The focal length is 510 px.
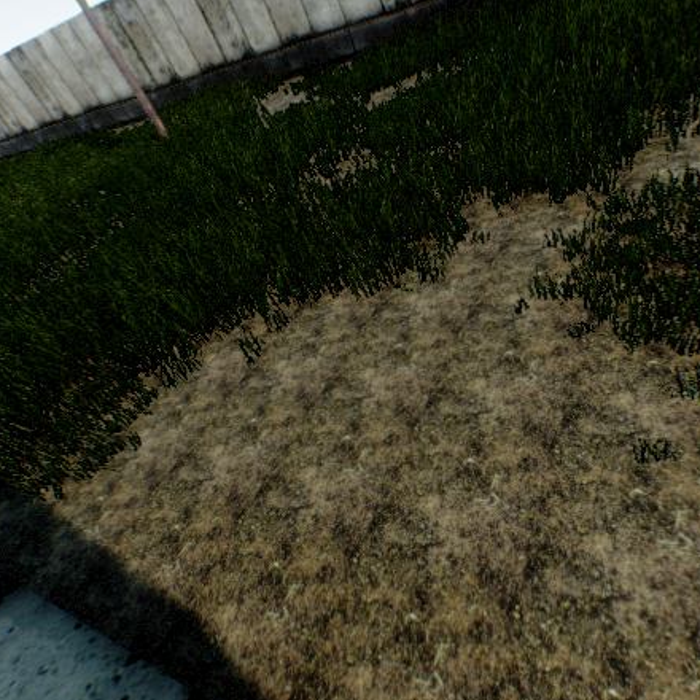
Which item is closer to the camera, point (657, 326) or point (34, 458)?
point (657, 326)

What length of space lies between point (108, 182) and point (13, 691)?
12.2 meters

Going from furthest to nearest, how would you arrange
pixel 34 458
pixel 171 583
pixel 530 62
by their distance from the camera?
pixel 530 62
pixel 34 458
pixel 171 583

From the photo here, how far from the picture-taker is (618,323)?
3489 millimetres

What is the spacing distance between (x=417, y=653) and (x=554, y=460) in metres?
1.33

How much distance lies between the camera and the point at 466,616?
267cm

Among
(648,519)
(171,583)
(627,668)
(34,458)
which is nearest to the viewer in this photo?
(627,668)

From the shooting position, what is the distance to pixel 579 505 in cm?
283

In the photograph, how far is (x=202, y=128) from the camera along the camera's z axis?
13216 mm

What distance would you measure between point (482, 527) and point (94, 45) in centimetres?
2239

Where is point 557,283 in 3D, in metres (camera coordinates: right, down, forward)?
(1.65, -0.52, 3.88)

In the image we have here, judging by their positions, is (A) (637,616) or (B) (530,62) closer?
(A) (637,616)

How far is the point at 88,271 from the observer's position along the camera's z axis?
8106 millimetres

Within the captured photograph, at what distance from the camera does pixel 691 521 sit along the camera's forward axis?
2533 millimetres

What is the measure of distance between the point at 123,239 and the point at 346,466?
704 cm

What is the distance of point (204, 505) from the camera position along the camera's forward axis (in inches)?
158

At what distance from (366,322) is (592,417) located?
7.64ft

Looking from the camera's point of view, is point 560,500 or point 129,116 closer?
point 560,500

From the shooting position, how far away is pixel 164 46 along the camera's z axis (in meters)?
17.5

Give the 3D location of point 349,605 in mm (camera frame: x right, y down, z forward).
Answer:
(9, 1453, 2979)

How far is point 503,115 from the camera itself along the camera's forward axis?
6.78 meters

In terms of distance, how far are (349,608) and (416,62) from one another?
11.0 metres

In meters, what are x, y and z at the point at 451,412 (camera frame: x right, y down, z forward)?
(0.75, 0.46, 3.69)
